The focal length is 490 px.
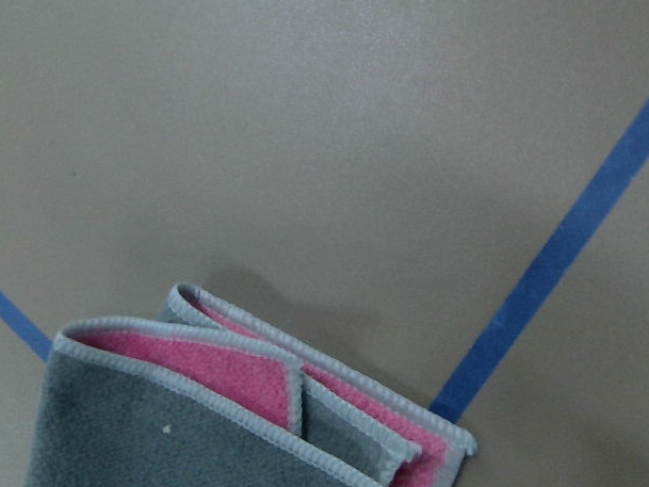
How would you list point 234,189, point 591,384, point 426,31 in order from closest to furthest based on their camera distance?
1. point 591,384
2. point 426,31
3. point 234,189

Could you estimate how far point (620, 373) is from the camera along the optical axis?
0.499 ft

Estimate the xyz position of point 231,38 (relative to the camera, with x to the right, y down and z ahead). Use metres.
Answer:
(-0.038, -0.084, 0.202)

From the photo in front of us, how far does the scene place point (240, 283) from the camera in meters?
0.196

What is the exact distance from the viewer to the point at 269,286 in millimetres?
192

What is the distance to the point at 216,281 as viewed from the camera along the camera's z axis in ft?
0.653

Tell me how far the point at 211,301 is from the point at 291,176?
0.058m

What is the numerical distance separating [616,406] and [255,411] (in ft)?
0.390

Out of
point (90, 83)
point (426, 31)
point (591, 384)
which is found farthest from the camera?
point (90, 83)

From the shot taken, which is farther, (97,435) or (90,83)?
(90,83)

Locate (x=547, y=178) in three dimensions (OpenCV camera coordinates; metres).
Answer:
(0.073, -0.021, 0.161)

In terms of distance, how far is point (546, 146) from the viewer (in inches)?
6.37

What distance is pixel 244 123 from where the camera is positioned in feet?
0.650

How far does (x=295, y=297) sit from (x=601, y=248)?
0.348ft

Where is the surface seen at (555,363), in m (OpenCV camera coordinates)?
(0.075, 0.039, 0.158)

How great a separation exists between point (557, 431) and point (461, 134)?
103 mm

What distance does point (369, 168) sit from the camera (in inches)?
7.12

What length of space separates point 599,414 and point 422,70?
5.06 inches

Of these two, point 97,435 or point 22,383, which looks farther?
point 22,383

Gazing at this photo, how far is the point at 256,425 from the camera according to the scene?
174 millimetres

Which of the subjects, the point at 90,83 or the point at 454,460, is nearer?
the point at 454,460

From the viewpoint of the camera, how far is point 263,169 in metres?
0.194

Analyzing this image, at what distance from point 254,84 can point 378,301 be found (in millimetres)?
99
